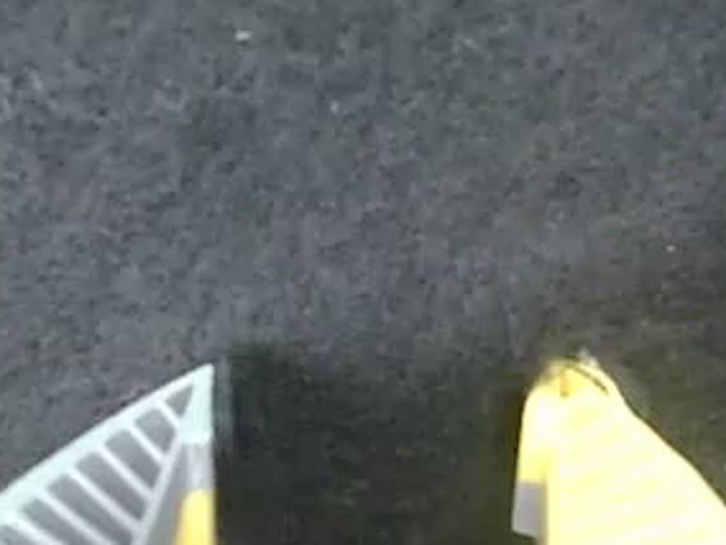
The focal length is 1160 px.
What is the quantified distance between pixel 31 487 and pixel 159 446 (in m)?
0.01

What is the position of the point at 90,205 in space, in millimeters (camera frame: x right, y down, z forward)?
(-28, -7, 116)

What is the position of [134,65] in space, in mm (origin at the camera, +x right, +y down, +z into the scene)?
(-22, -20, 112)

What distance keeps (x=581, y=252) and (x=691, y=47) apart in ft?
0.07

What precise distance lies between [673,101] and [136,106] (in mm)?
52

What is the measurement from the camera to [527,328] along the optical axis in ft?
0.40

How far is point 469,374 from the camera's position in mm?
122

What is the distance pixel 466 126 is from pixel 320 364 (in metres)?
0.03

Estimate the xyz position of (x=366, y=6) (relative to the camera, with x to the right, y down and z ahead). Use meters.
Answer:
(0.000, -0.025, 0.110)

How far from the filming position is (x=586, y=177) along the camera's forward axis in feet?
0.38

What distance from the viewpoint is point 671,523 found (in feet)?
0.33

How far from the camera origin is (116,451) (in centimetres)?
10.9

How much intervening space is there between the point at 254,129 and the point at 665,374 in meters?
0.05

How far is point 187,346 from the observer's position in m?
0.12

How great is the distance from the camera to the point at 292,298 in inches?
4.70

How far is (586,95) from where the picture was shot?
113mm

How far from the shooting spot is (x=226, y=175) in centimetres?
11.5
